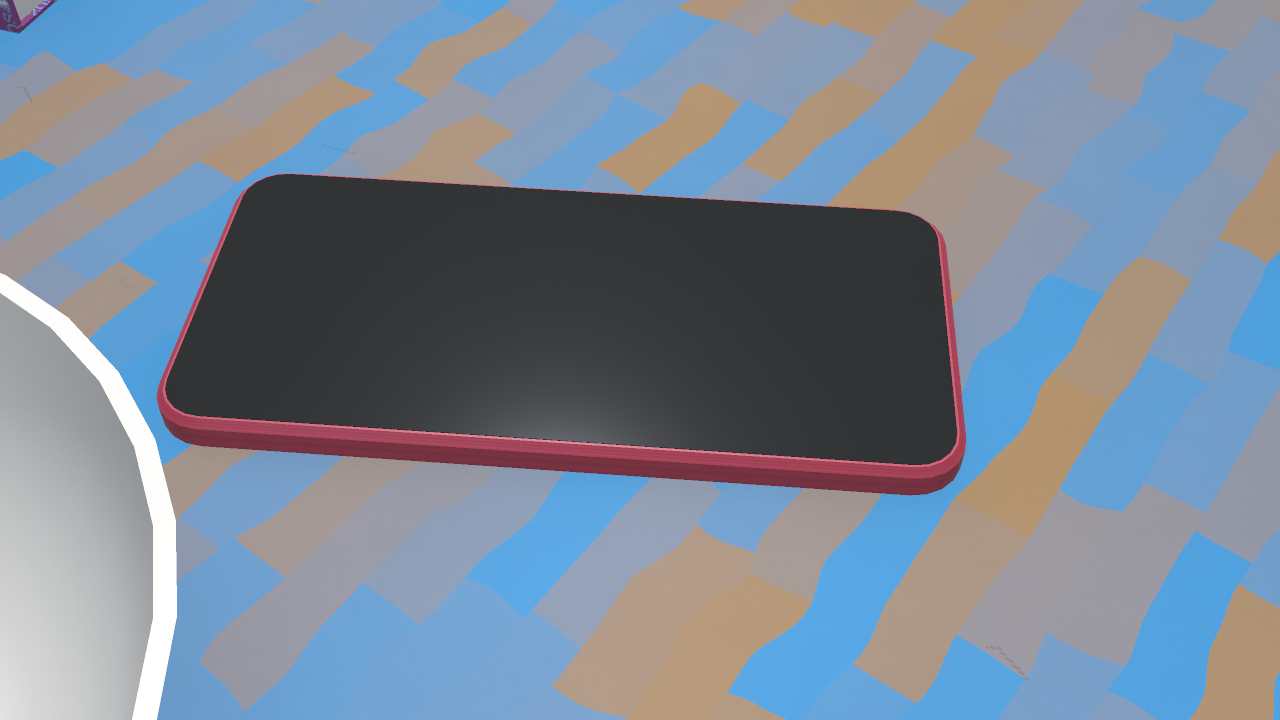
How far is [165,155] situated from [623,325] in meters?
0.125

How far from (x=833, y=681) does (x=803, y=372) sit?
63mm

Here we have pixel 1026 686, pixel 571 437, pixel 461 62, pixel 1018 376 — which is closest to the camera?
pixel 1026 686

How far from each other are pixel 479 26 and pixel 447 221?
0.086 meters

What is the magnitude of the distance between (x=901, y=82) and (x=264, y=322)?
16.9 cm

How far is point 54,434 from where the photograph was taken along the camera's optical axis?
0.722ft

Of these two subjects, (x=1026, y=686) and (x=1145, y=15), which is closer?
(x=1026, y=686)

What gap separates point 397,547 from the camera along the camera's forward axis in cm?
25.3

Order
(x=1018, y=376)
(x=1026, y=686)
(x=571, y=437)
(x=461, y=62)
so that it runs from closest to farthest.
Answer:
1. (x=1026, y=686)
2. (x=571, y=437)
3. (x=1018, y=376)
4. (x=461, y=62)

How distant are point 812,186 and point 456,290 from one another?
89 millimetres

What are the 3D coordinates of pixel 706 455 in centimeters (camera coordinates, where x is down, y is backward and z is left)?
(1.8, -25.8, -1.2)

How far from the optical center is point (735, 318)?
0.282 meters

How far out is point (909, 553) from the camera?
0.253 m

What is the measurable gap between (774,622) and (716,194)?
11.4 centimetres

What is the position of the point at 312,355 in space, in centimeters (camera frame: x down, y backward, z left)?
(-0.1, -27.3, 6.4)

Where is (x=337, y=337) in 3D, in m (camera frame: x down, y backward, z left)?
(-0.004, -0.277, 0.060)

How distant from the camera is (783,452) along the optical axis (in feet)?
0.848

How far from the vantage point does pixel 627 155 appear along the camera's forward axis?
0.330 metres

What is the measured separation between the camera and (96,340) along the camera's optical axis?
0.287 meters

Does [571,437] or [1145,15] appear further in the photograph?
[1145,15]

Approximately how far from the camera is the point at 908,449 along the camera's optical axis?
25.9cm

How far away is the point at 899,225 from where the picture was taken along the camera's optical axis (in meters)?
0.302
